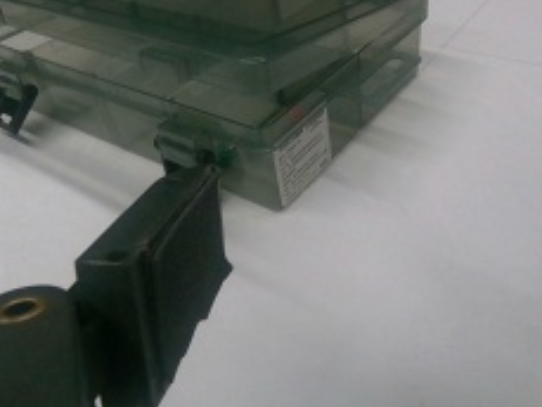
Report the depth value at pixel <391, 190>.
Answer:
approximately 0.207m
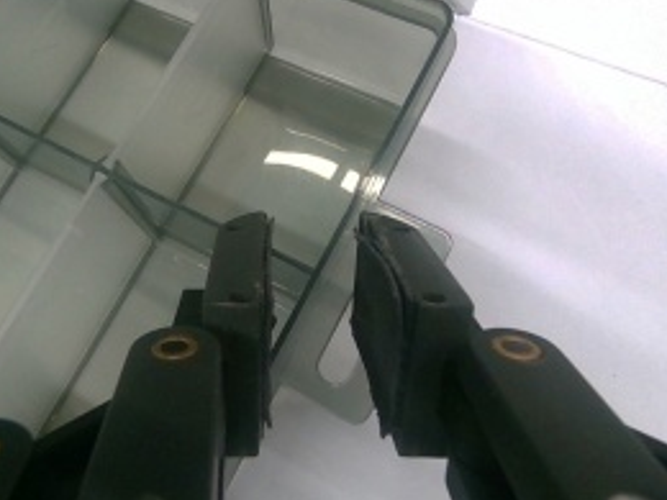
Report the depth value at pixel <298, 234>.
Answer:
approximately 0.148m
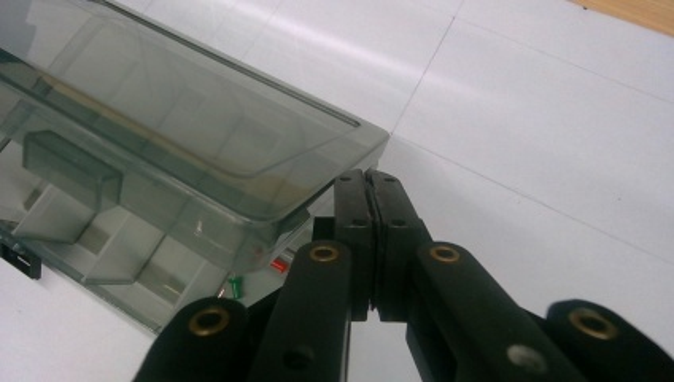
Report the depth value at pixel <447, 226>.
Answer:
approximately 0.211m
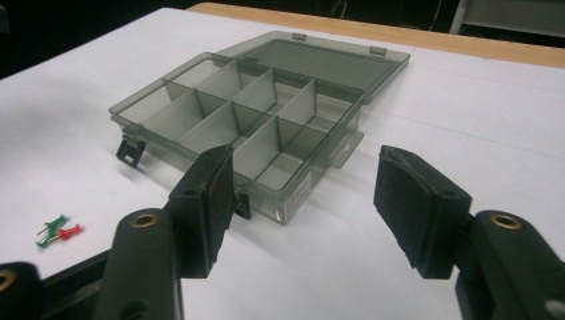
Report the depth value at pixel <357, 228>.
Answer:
approximately 0.202m
